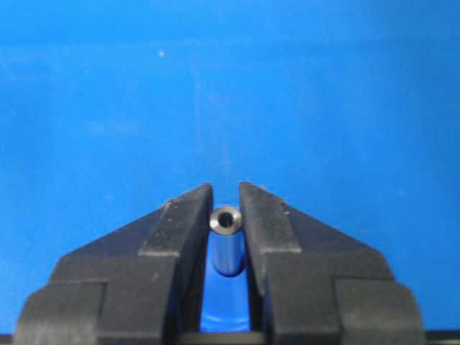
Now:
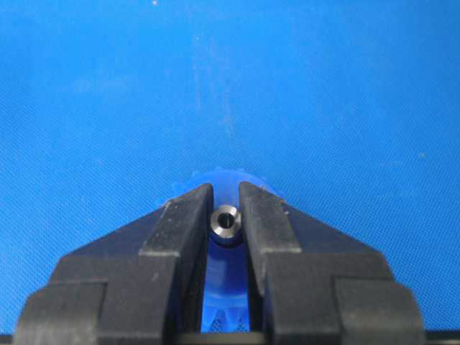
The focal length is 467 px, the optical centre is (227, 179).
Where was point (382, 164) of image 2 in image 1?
[364, 201]
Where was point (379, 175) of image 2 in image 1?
[362, 211]
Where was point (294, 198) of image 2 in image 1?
hidden
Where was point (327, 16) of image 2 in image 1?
[316, 65]
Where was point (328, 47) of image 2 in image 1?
[317, 93]
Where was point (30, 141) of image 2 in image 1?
[46, 178]
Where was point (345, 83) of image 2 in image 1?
[331, 127]
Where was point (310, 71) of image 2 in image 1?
[299, 116]
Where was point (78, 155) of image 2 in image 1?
[89, 191]
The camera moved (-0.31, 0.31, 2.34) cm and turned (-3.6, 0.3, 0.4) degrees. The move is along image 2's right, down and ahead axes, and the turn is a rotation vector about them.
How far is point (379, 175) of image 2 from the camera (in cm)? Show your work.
Match in image 1: (362, 211)
Lens distortion: small
With the camera's turn undone = (362, 211) rotated by (3.6, -0.3, -0.4) degrees = (359, 181)
Parallax in x = 359 - 379 = -20 px
Pixels from centre = 359 - 227 = 132 px
Depth = (focal length * move right - pixels from centre * move ahead) / parallax = (467 * (-0.31) - 132 * 2.34) / (-20) = (-144.77 - 308.88) / (-20) = -453.65 / (-20) = 22.7 cm
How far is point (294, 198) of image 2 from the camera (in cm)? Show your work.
Match in image 1: hidden, so can't triangulate
Depth ≈ 22.3 cm
